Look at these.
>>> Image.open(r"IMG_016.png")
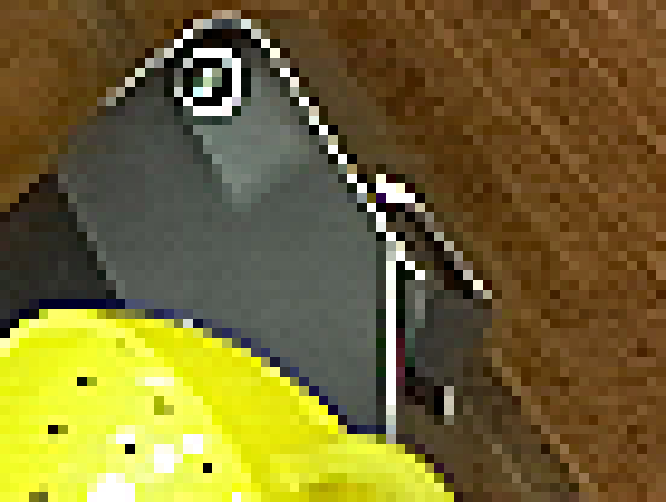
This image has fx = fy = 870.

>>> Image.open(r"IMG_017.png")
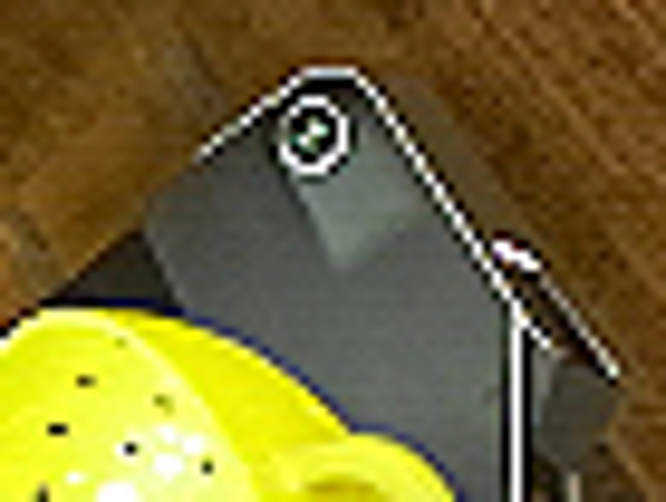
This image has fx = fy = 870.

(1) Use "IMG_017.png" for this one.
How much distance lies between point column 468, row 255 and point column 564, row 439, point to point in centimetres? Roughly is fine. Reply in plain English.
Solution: From point column 468, row 255 to point column 564, row 439 it is 15 cm.
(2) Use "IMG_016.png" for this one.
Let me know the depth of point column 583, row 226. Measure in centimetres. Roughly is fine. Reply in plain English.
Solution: The depth at point column 583, row 226 is 87 cm.
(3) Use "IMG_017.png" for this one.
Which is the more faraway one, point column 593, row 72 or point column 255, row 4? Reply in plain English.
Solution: Comparing point column 593, row 72 with point column 255, row 4, the object at greater depth is point column 255, row 4.
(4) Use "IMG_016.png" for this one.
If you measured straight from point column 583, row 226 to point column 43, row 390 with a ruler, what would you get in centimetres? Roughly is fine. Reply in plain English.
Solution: A straight line from point column 583, row 226 to point column 43, row 390 would be 75 cm long.
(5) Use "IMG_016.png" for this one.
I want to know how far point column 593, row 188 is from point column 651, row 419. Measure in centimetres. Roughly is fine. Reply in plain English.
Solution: The distance from point column 593, row 188 to point column 651, row 419 is 23 cm.
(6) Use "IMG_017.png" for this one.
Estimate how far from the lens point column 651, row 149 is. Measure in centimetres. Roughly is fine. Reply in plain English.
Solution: The depth at point column 651, row 149 is 82 cm.
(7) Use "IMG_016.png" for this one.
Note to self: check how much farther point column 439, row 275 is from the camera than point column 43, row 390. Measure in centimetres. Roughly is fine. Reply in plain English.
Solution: The depth of point column 439, row 275 exceeds that of point column 43, row 390 by 48 cm.
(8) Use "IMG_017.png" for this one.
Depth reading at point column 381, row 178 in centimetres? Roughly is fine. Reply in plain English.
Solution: Point column 381, row 178 appears at a camera distance of 63 cm.
